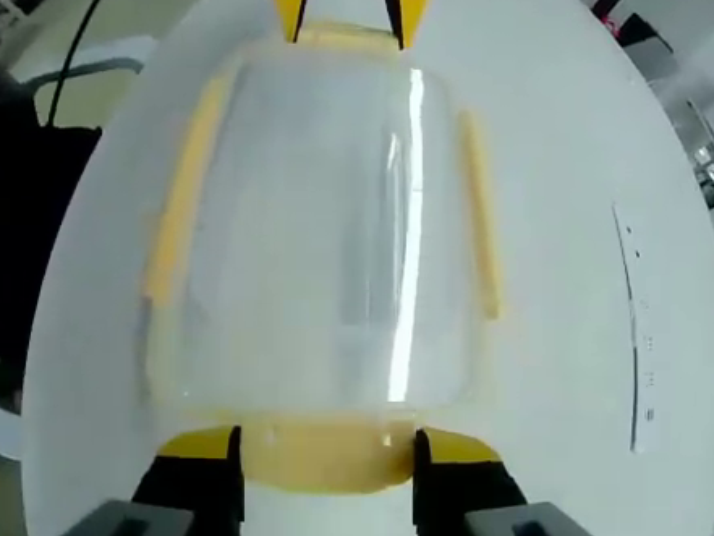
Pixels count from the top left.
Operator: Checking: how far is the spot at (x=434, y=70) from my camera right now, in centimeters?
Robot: 33.9 cm from the camera.
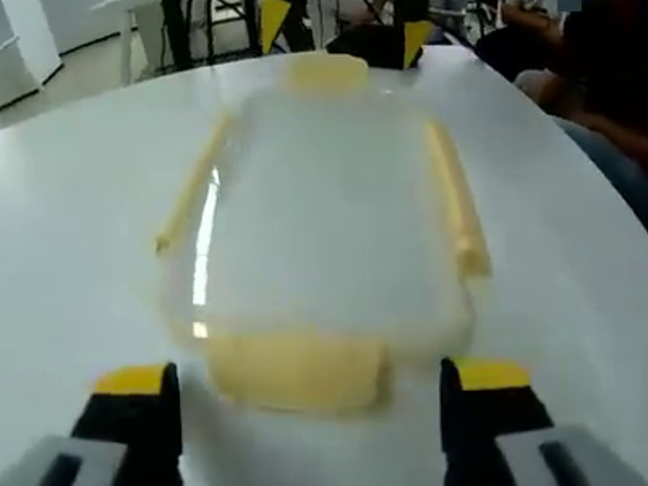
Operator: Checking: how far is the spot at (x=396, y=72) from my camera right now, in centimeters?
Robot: 29.0 cm from the camera.
